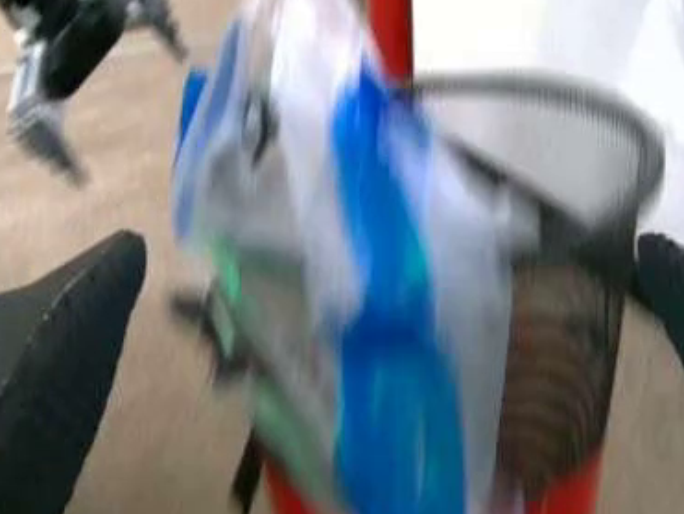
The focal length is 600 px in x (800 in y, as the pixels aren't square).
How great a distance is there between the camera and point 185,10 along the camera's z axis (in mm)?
2118

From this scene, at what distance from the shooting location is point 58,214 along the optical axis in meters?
1.072

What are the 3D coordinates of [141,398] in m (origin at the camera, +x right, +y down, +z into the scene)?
(-0.223, 0.118, 0.654)

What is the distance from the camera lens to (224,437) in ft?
1.946

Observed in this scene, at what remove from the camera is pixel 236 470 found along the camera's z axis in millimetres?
562

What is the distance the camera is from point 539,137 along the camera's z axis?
1.298 ft

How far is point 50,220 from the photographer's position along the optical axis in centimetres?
105.5

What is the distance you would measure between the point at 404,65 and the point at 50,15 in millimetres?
828

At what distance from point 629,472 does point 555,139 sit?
0.254m

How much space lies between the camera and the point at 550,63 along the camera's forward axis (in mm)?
779

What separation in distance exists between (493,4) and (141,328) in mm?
608

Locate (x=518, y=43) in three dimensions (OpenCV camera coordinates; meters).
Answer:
(0.246, -0.224, 0.836)

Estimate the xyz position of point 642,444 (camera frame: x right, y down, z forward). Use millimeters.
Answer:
(264, 124, 532)

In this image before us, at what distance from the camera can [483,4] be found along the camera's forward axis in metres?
0.902

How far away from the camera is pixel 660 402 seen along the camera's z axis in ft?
1.870
